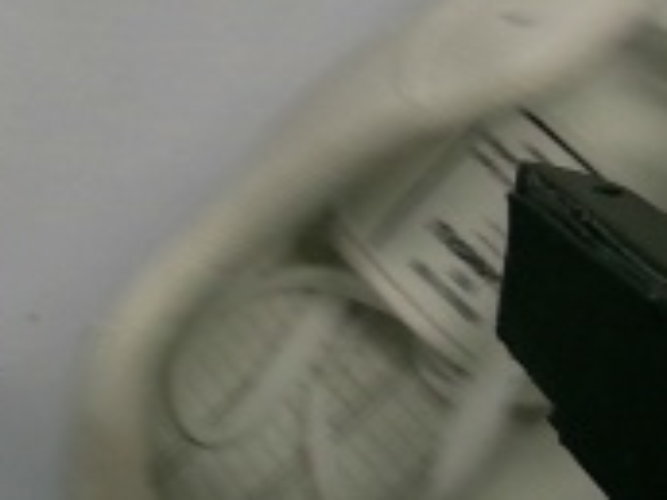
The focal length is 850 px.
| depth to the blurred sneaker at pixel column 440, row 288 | 16.9 cm |
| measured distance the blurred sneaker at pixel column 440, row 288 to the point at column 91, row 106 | 11.3 cm |
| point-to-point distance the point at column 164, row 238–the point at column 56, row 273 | 3.1 cm |
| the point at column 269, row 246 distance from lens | 15.9 cm |
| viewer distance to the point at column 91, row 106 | 22.5 cm |
